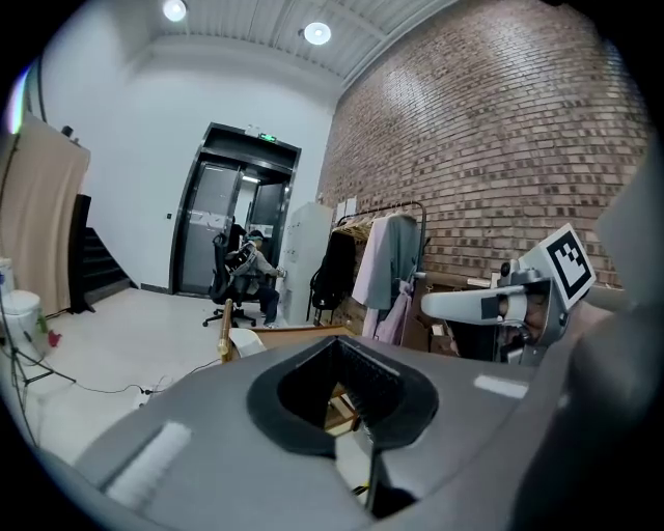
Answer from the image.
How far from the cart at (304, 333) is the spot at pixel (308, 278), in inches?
58.8in

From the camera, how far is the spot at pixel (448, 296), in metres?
0.128m

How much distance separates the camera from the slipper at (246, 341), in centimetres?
50.4cm

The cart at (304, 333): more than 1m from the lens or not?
no

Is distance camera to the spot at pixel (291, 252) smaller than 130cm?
no

